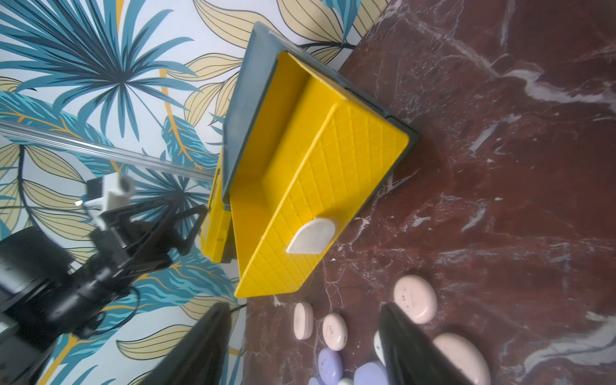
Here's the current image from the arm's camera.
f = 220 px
Q: Which of point x=73, y=99 and point x=198, y=36 is at the greater distance from the camera? Answer in JSON.
A: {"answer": "point x=73, y=99"}
Q: Is point x=348, y=316 at a shallower depth than point x=235, y=26? Answer in JSON.
A: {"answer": true}
Q: From where this photo was taken, how far away is point x=438, y=224? Answer in centimetres. Answer in JSON.
A: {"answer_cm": 26.6}
Q: Estimate depth: point x=216, y=49. Answer in centimetres. Answer in JSON.
A: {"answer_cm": 51.9}
Q: Less than 110 cm between the lens and point x=135, y=41? Answer in JSON.
A: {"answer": true}
Q: Could you tell me how far apart point x=135, y=41 and point x=198, y=36 really are? Answer in centimetres. Answer in JSON.
A: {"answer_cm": 14.5}
Q: Report the point-to-point distance between point x=348, y=316 and point x=235, y=26. Answer in centimetres. Answer in JSON.
A: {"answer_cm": 59.2}
